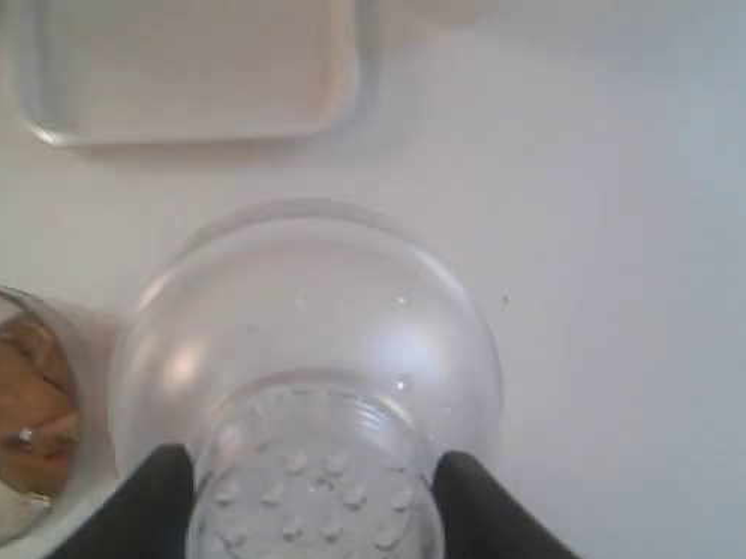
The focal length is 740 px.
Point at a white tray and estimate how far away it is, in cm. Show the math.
Location: (105, 71)
Endpoints: (11, 72), (357, 72)
Size in the image = 357 - 11 = 346 px
Actual size ≈ 17.8 cm
Distance from the camera = focal length * actual size / size in the image = 740 * 17.8 / 346 = 38.1 cm
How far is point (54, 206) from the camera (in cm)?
38.2
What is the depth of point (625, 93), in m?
0.360
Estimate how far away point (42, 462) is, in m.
0.323
